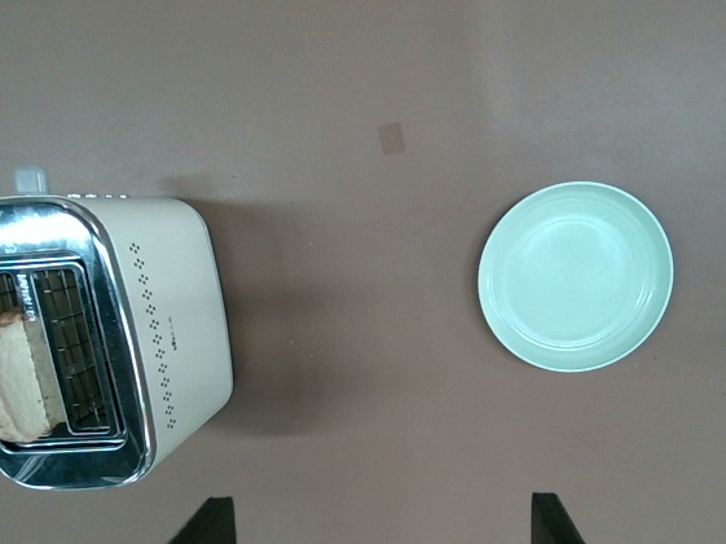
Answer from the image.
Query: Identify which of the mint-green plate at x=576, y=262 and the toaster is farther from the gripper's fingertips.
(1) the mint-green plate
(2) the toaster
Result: 1
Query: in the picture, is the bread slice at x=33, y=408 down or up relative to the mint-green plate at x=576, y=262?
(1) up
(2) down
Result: 2
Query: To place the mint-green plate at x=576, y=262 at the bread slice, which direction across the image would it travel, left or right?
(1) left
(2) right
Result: 1
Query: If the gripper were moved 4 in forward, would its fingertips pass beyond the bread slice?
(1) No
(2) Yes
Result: 1
